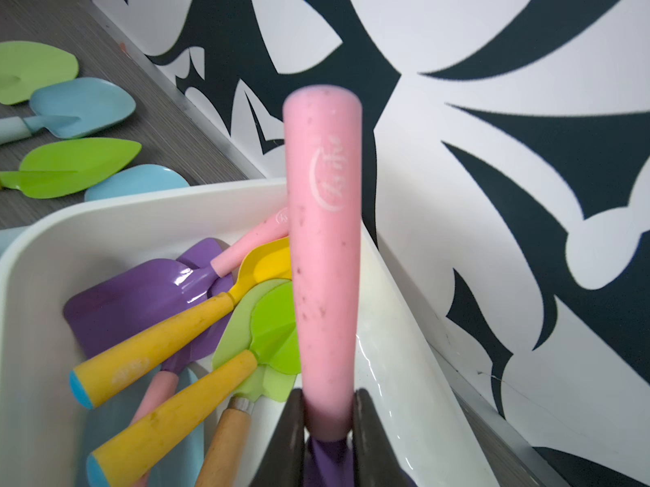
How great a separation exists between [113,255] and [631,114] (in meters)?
0.341

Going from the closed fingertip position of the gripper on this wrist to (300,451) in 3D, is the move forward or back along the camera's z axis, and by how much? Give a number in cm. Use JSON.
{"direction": "back", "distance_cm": 2.9}

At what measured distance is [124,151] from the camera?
278 mm

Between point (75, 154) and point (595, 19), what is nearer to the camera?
point (595, 19)

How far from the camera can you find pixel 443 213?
0.230m

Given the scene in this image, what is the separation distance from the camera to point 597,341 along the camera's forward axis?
0.660ft

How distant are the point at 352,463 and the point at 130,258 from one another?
23.8 cm

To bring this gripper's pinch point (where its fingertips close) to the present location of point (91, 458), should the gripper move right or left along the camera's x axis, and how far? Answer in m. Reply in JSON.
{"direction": "left", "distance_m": 0.119}

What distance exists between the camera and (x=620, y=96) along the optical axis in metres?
0.136

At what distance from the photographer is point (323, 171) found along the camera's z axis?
0.077m

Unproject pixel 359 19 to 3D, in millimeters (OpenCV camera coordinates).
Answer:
(25, -151, 198)

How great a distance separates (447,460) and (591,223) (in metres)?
0.182

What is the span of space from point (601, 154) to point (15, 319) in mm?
341

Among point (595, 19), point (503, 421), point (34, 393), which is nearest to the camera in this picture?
point (595, 19)

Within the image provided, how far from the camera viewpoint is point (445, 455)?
0.653ft

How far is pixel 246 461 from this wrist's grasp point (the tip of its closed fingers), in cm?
15.2

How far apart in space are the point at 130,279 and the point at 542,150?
0.302m

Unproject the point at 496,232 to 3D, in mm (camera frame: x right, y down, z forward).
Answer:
(134, -8, 210)

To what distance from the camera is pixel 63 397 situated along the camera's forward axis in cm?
17.2

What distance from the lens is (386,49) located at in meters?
0.196

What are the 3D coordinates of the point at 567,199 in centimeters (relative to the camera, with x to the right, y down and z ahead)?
(15.6, -2.6, 17.1)

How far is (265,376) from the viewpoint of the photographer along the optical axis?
221 millimetres

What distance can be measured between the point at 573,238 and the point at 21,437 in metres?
0.335

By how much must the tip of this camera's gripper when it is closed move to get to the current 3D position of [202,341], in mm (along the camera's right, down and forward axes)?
(-98, 20, 119)

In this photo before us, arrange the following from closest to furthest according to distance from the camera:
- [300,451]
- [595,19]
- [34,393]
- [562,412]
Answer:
1. [300,451]
2. [595,19]
3. [34,393]
4. [562,412]

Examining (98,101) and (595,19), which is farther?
(98,101)

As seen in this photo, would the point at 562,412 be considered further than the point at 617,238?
Yes
